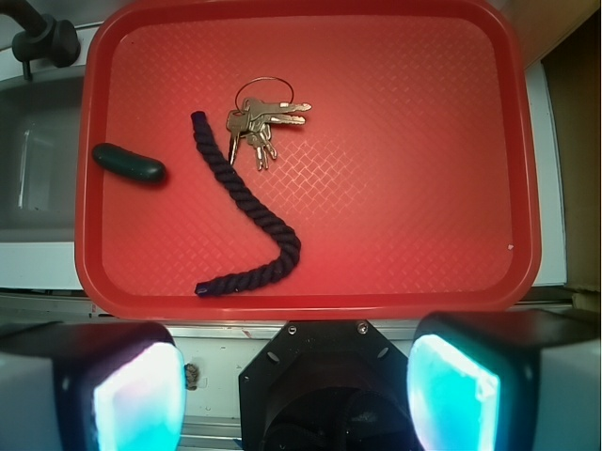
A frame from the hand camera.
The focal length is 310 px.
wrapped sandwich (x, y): can't see any wrapped sandwich
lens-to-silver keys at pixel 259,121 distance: 286 mm
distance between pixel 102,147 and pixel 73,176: 65 mm
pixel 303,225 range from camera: 283 mm
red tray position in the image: 528,189
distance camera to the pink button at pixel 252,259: can't see any pink button
